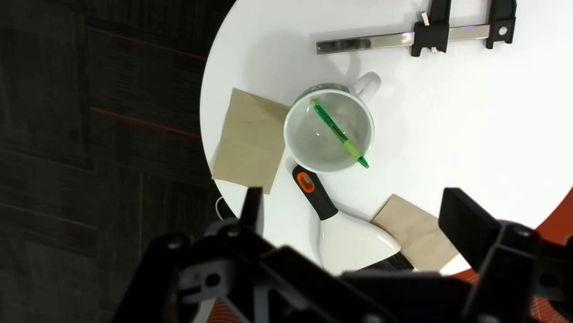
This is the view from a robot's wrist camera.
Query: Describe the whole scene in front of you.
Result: You are looking down at a round white table with a few everyday items spread across it, and your black gripper is visible along the bottom edge. Dark flooring with thin red lines fills the left side. Something orange-red shows beyond the table's edge at the lower right.
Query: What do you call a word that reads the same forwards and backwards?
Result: A palindrome
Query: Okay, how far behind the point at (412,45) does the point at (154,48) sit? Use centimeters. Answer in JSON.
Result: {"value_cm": 74.7}
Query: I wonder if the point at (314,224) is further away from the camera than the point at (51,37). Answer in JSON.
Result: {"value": false}
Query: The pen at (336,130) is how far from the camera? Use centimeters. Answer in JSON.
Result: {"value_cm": 46.7}
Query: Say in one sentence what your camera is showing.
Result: A round white table seen from above holds a white mug with a green pen in it, two brown paper-like squares, a white-headed utensil with a black handle, and a caliper-like tool.
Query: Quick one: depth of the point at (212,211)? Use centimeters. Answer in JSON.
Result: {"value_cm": 149.2}
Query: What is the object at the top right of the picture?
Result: A metal bar tool with black jaws, like a caliper or clamp
